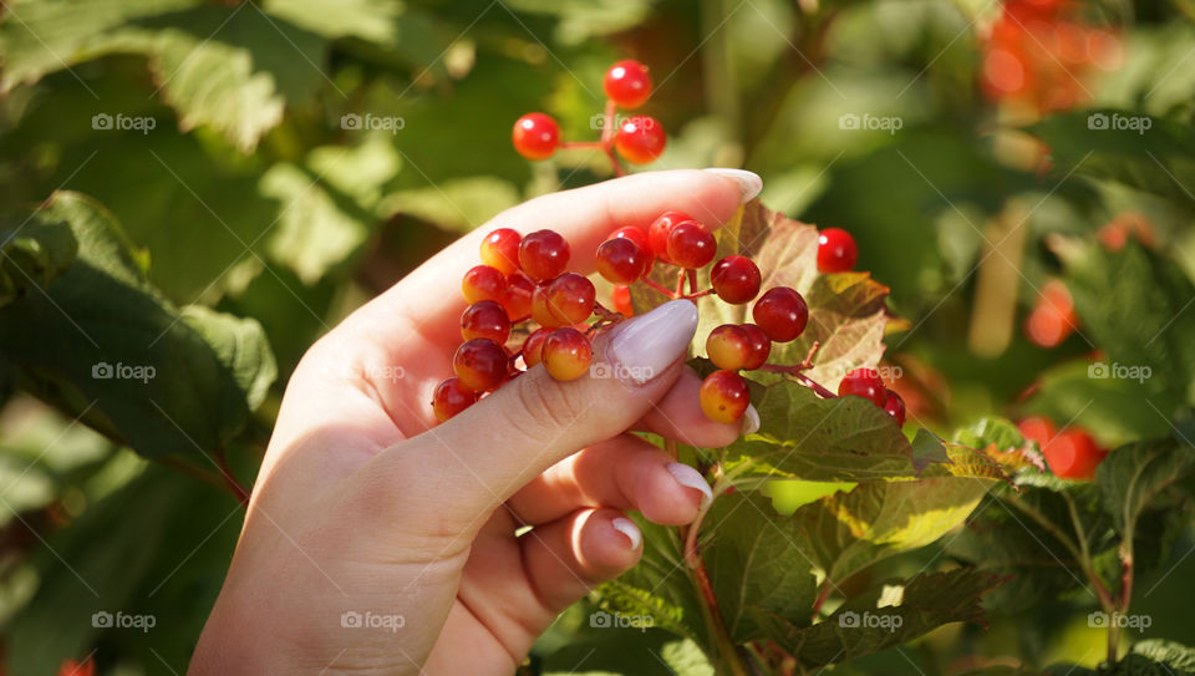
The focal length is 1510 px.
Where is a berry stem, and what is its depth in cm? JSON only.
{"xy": [799, 377], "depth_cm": 24.9}
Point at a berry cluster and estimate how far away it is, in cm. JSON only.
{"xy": [567, 305], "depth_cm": 24.0}
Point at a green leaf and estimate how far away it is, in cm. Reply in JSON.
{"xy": [894, 615], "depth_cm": 24.5}
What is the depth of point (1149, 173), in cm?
30.5
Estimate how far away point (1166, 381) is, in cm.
31.9
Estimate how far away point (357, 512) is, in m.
0.246
